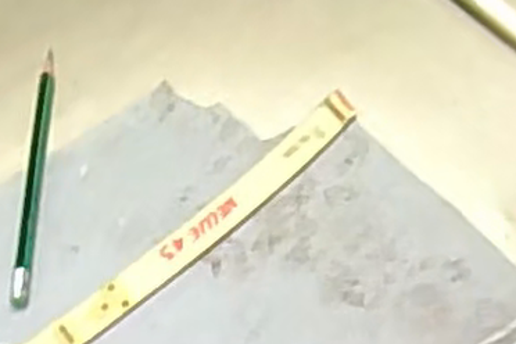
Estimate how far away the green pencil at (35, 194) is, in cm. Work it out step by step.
Edges: (50, 48), (16, 309)
True size across the view ≈ 12.9 cm
Size in pixels = √((50 - 16)² + (309 - 48)²) = 263 px
Focal length ≈ 970 px
Depth = focal length · true size / size in pixels = 970 · 12.9 / 263 = 47.6 cm
